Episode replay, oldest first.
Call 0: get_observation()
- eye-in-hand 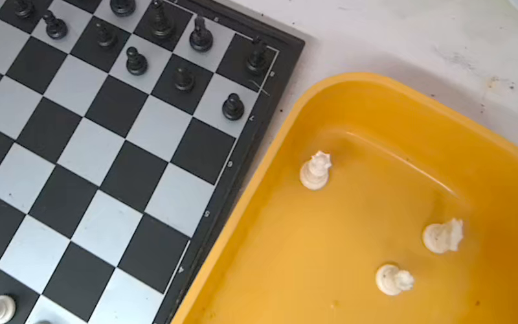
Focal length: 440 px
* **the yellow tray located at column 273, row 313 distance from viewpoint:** 11.7 inches
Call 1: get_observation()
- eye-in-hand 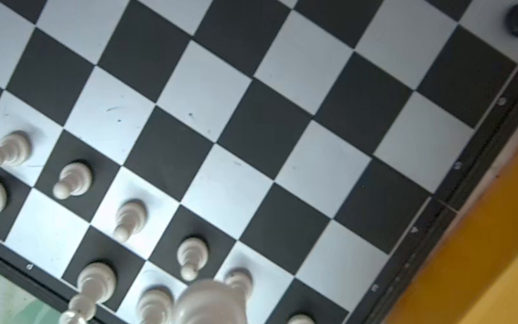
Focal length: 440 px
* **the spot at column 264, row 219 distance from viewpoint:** 9.2 inches
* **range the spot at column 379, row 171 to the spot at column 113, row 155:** 5.4 inches
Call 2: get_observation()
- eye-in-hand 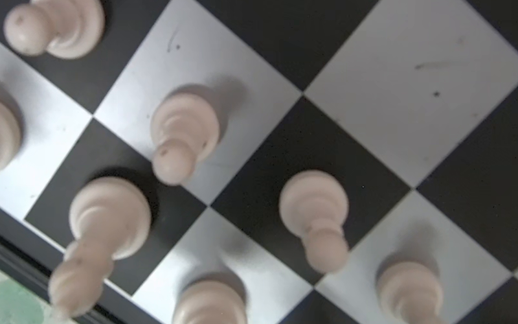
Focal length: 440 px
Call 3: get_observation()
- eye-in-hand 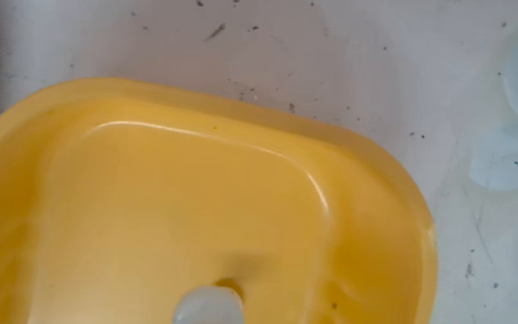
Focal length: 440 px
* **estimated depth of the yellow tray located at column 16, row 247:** 7.0 inches
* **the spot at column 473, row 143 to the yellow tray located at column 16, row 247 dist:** 8.7 inches
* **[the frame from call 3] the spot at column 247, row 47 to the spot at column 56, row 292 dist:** 5.4 inches
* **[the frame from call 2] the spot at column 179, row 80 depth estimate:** 3.9 inches
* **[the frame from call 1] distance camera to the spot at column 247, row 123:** 8.7 inches
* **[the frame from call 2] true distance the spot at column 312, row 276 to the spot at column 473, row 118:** 2.1 inches
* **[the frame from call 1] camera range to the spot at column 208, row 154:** 8.8 inches
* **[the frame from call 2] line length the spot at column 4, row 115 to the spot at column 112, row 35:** 1.2 inches
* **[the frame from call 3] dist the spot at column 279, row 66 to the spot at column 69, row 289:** 5.4 inches
